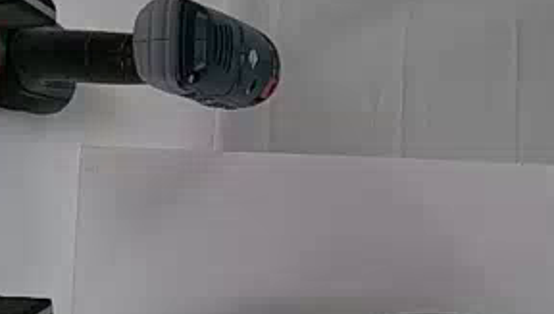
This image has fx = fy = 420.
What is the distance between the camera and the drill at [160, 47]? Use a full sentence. The drill at [160, 47] lies at roughly 17.7 centimeters from the camera.
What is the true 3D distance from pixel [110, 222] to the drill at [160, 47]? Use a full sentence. Pixel [110, 222] and the drill at [160, 47] sit about 22.0 centimeters from each other.
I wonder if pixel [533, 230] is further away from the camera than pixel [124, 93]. No
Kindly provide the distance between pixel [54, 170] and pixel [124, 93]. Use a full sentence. The Euclidean distance from pixel [54, 170] to pixel [124, 93] measures 14.8 centimeters.
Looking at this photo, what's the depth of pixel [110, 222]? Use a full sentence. Relative to the camera, pixel [110, 222] sits at a depth of 34.7 centimeters.
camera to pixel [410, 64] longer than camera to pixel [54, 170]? Yes
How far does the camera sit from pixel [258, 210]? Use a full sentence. Seen from the camera, pixel [258, 210] lies at a depth of 34.2 centimeters.
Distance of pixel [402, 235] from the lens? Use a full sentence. The z-distance from the camera to pixel [402, 235] is 33.6 centimeters.
